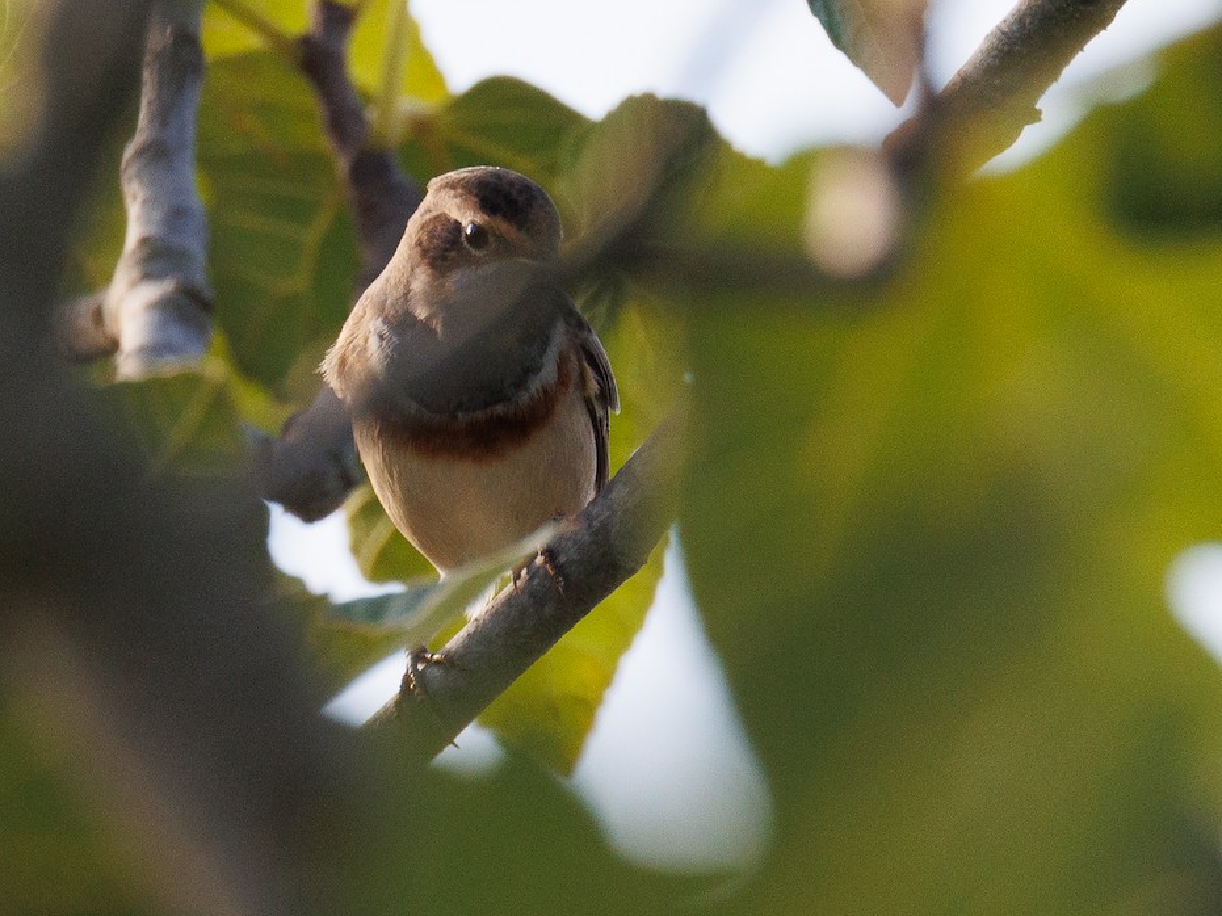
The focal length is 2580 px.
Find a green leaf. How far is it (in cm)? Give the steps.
Position in the image: (273, 219)
Opposite edges: (252, 53), (305, 396)
Size in the image = √((305 − 252)² + (396 − 53)²) = 347 px
Actual size ≈ 7.9 cm
Distance from the camera = focal length × actual size ÷ size in the image = 2580 × 7.9 ÷ 347 = 58.7 cm
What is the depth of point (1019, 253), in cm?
26.5
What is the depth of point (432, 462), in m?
0.581
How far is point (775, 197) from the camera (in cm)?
27.1
